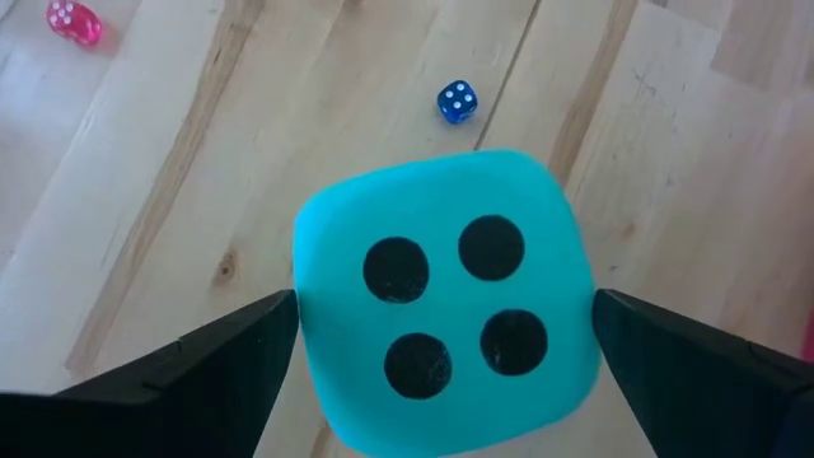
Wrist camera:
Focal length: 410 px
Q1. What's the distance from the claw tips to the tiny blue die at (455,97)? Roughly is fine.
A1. 11 cm

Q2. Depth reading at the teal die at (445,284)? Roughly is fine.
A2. 11 cm

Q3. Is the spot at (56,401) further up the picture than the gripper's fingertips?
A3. no

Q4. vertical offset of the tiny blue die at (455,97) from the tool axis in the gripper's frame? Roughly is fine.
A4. 5 cm up

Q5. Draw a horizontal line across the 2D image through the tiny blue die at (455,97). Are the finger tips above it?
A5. no

